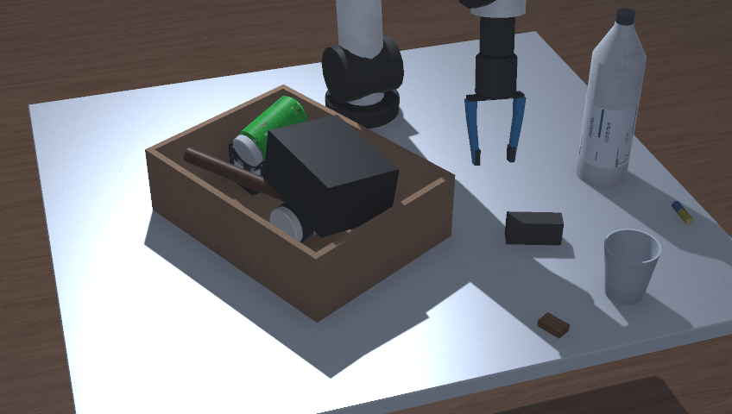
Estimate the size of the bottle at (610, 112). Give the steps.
Actual size: about 31.5 cm
Opposite edges: (600, 186), (626, 8)
Size in the image = sqrt((626 - 600)^2 + (186 - 8)^2) = 180 px
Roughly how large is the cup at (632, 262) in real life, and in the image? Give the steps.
Actual size: about 11.4 cm
Opposite edges: (632, 228), (632, 304)
Size in the image = 304 - 228 = 76 px
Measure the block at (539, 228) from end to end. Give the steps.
Actual size: about 9.2 cm
Opposite edges: (505, 227), (563, 229)
Size in the image = sqrt((563 - 505)^2 + (229 - 227)^2) = 58 px
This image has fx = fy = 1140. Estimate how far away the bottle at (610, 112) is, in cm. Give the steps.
Distance from the camera = focal length * actual size / size in the image = 1140 * 31.5 / 180 = 199.5 cm
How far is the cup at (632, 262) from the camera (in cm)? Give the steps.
Distance from the camera = focal length * actual size / size in the image = 1140 * 11.4 / 76 = 171.0 cm
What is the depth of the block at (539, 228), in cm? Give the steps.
Distance from the camera = focal length * actual size / size in the image = 1140 * 9.2 / 58 = 180.8 cm
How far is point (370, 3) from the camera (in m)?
2.015
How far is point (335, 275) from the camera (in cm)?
165.7
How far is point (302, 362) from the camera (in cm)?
160.7
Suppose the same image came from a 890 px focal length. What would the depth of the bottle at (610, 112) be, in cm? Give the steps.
Distance from the camera = focal length * actual size / size in the image = 890 * 31.5 / 180 = 155.8 cm
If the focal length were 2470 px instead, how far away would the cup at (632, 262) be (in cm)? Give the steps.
Distance from the camera = focal length * actual size / size in the image = 2470 * 11.4 / 76 = 370.5 cm
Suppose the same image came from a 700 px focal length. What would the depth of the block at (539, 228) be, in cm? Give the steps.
Distance from the camera = focal length * actual size / size in the image = 700 * 9.2 / 58 = 111.0 cm
